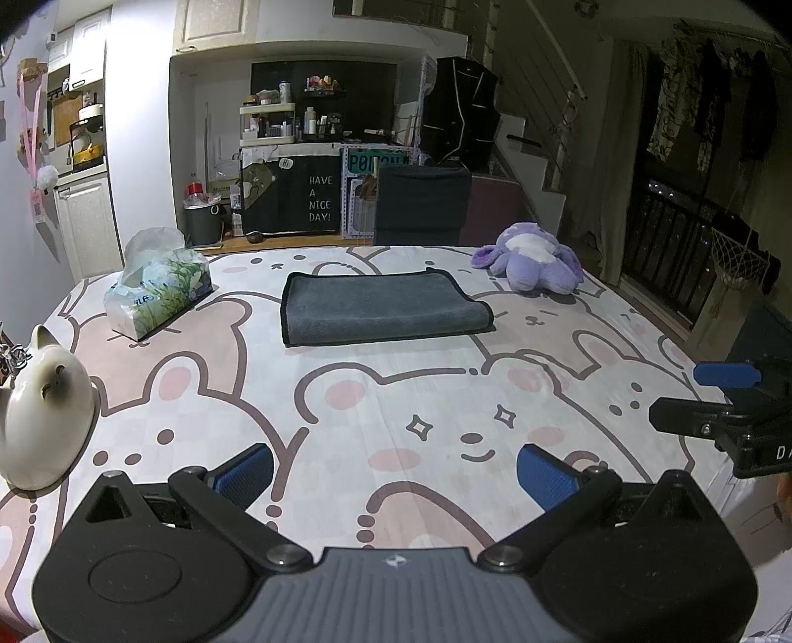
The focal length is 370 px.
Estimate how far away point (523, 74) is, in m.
1.70
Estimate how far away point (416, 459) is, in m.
0.34
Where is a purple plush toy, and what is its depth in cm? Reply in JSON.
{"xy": [526, 253], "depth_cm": 65.5}
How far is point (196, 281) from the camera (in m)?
0.52
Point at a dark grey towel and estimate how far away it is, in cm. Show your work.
Pixel: (322, 309)
Endpoints: (280, 310), (485, 303)
Size in the image = √((485 - 280)² + (310 - 303)²) = 205 px
True size ≈ 29.5 cm
Distance from the camera = focal length × true size / size in the image = 370 × 29.5 / 205 = 53.2 cm
